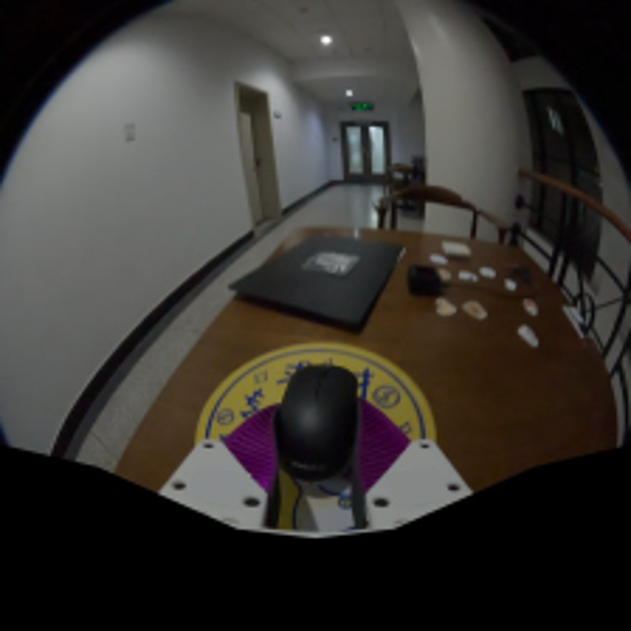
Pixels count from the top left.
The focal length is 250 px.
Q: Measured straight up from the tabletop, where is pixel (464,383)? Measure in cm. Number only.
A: 0.0
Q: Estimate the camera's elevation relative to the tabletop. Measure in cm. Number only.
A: 20.5
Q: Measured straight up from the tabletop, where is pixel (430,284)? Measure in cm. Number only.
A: 1.9
